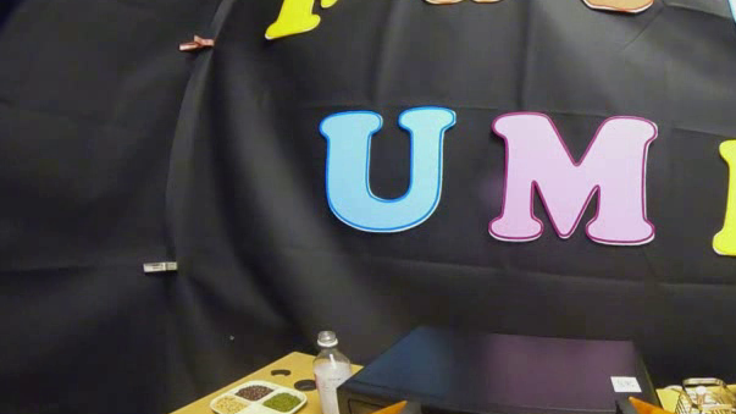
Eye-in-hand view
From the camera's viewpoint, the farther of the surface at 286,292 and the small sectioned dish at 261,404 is the surface at 286,292.
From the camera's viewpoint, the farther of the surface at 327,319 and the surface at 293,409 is the surface at 327,319.
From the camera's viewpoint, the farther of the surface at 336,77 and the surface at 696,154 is the surface at 336,77.
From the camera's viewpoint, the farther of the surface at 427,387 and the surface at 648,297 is the surface at 648,297.
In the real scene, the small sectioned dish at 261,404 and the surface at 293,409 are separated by 6 cm, point to point.
